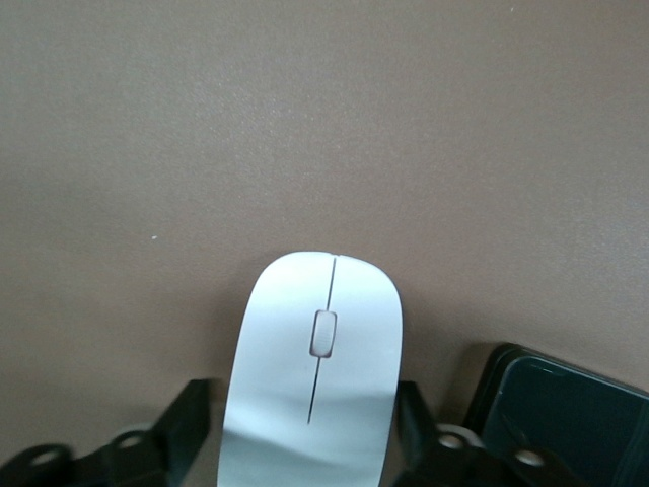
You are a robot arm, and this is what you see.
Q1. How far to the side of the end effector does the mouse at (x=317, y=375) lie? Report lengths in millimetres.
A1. 7 right

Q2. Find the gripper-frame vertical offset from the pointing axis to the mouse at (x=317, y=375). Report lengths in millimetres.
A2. 20 up

